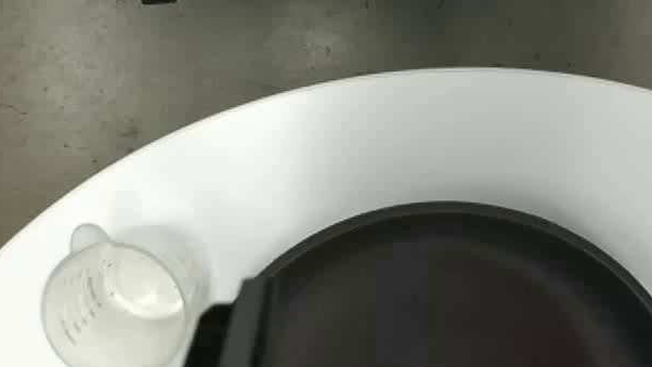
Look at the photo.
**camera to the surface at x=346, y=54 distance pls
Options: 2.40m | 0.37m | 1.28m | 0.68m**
1.28m

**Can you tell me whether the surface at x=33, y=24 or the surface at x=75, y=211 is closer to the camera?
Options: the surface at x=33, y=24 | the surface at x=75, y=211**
the surface at x=75, y=211

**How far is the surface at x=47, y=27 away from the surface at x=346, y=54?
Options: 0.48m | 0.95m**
0.48m

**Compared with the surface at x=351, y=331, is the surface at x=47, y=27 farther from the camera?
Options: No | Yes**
Yes

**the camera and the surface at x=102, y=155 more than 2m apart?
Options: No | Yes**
No

